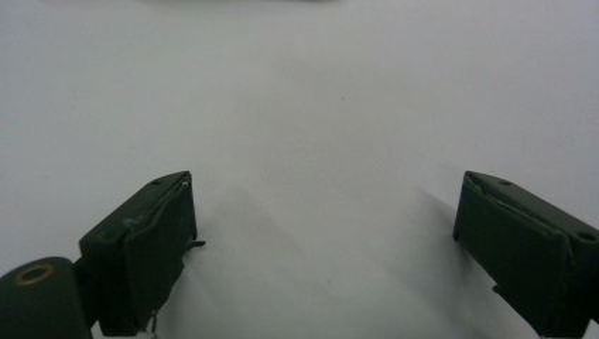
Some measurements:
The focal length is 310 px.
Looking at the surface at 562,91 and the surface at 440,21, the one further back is the surface at 440,21.
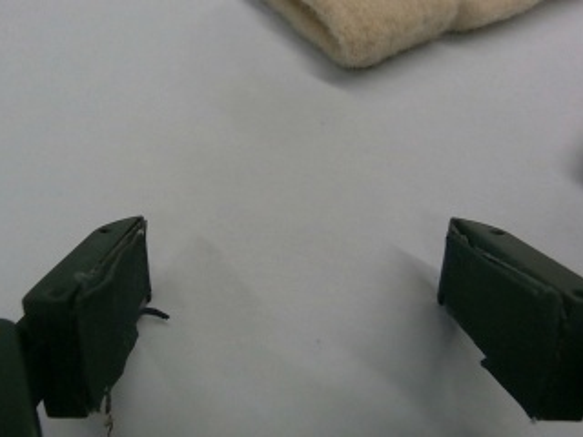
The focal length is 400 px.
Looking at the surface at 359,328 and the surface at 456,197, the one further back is the surface at 456,197.
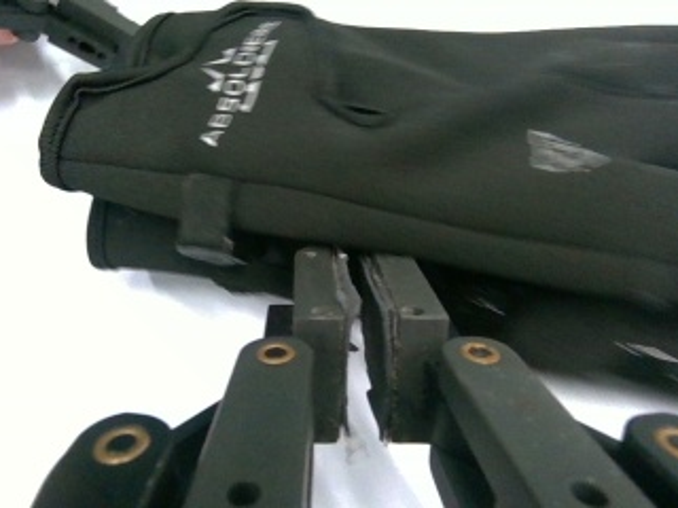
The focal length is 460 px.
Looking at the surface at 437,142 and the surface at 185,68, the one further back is the surface at 185,68.
